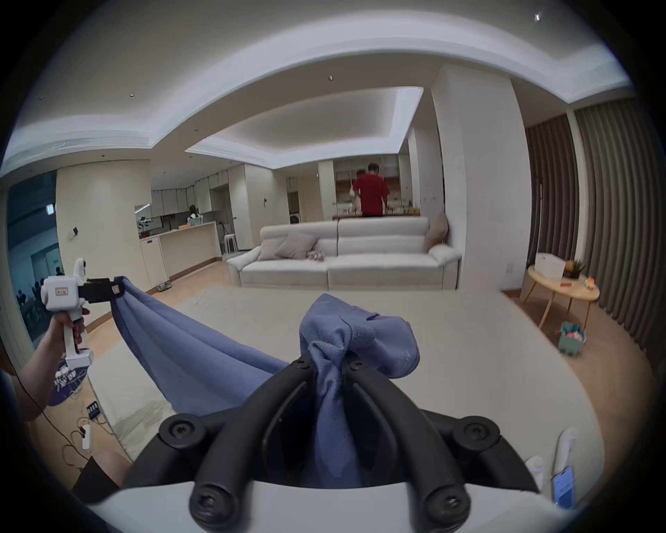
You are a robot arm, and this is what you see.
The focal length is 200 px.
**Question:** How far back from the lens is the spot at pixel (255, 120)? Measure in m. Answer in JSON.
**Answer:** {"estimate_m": 2.60}

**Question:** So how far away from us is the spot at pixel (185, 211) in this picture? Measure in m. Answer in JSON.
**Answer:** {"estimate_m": 5.21}

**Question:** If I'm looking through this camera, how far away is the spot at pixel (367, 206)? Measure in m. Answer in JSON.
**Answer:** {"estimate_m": 3.24}

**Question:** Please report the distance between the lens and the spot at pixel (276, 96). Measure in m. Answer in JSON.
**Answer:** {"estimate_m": 1.68}

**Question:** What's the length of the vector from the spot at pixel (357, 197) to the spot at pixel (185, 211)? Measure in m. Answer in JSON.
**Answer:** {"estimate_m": 5.75}

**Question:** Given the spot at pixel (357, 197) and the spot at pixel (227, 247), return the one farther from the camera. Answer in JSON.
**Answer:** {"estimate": "spot at pixel (227, 247)"}

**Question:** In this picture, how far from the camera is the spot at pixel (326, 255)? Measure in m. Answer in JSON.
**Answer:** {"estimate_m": 2.47}

